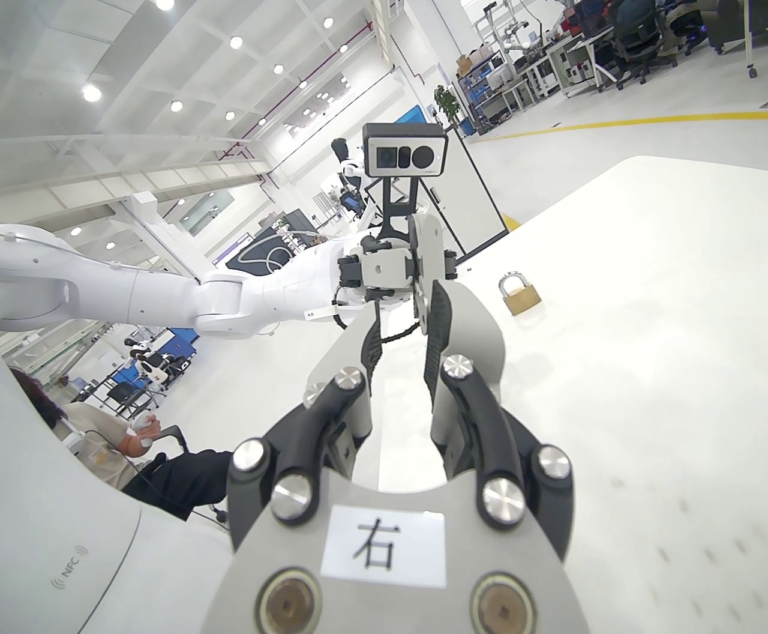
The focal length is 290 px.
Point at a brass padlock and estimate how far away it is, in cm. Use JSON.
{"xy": [524, 298], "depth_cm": 40.1}
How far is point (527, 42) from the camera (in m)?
4.68
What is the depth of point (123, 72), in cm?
281.2
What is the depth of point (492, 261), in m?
0.59
